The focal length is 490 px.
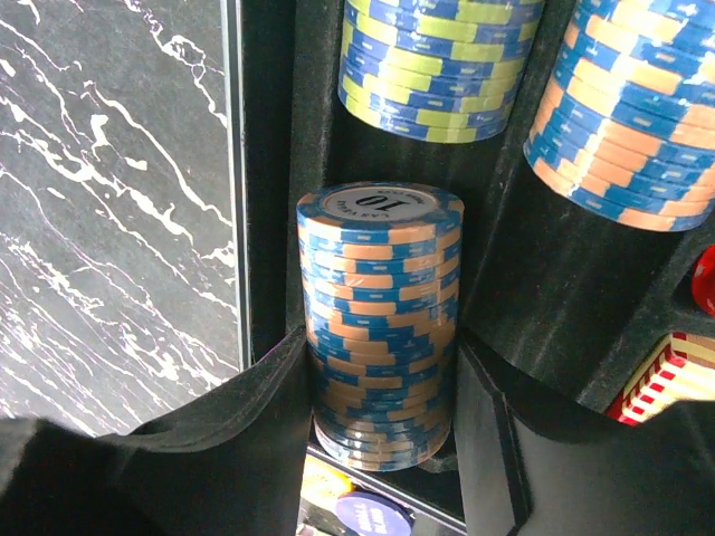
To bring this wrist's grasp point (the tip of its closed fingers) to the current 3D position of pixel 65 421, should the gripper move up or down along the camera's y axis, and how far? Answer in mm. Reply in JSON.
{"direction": "down", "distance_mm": 118}

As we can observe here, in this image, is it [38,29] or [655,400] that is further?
[38,29]

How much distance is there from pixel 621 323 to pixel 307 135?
0.314 feet

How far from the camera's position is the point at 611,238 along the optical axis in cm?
12.6

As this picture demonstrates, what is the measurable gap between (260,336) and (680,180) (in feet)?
0.404

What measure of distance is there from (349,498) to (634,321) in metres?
0.213

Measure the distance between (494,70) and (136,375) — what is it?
31.2cm

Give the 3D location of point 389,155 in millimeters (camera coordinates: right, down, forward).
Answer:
(9, -31, 134)

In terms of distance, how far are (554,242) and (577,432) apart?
82 mm

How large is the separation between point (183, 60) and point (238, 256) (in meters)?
0.083

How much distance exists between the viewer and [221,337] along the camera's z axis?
25.6 centimetres

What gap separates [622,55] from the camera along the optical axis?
2.95 inches

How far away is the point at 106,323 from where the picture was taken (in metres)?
0.304

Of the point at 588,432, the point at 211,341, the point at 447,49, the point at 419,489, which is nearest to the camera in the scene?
the point at 588,432

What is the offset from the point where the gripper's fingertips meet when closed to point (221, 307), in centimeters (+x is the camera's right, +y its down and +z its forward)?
(-6.9, 0.0, 9.2)

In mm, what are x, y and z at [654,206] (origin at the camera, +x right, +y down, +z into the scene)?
(53, -11, 83)

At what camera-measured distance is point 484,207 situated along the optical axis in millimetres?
119

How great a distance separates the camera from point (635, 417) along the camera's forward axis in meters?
0.128

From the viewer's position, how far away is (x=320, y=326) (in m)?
0.115

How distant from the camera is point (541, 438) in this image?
0.060 meters

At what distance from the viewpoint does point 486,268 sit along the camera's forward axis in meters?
0.136

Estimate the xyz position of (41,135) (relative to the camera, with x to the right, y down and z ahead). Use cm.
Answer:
(-14.3, -6.0, 23.0)

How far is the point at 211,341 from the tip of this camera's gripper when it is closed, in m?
0.139

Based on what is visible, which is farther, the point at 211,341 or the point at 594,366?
the point at 211,341

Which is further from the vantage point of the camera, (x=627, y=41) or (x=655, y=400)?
(x=655, y=400)

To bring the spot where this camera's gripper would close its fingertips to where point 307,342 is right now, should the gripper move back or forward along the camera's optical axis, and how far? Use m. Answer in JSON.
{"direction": "back", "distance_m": 0.023}

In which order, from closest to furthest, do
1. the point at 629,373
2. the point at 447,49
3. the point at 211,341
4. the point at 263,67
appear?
the point at 447,49
the point at 263,67
the point at 629,373
the point at 211,341
